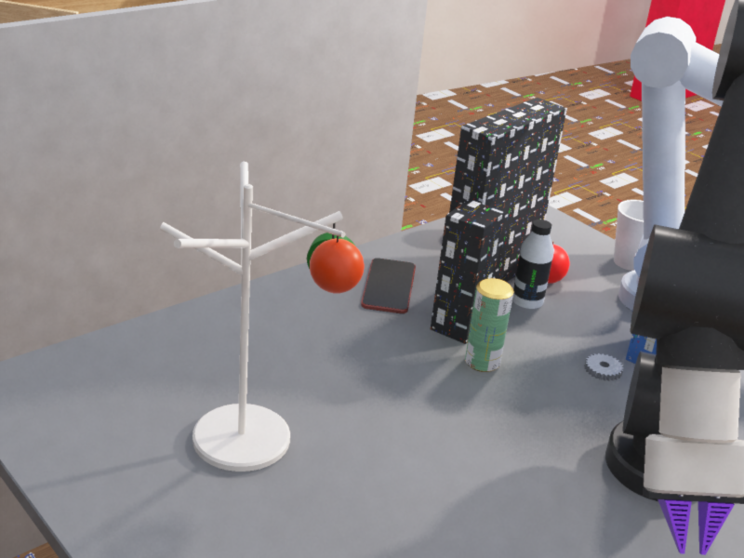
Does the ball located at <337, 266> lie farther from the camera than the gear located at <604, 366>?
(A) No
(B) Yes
A
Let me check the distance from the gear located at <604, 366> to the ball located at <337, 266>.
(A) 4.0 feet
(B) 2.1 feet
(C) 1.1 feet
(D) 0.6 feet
B
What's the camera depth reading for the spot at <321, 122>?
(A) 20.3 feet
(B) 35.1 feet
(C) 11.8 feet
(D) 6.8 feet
D
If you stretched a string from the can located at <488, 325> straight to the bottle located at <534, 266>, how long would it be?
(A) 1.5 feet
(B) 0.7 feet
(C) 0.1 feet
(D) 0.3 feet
B
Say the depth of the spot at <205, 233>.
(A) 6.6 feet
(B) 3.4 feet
A
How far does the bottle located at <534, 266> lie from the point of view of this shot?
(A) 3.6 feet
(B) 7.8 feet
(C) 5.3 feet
C
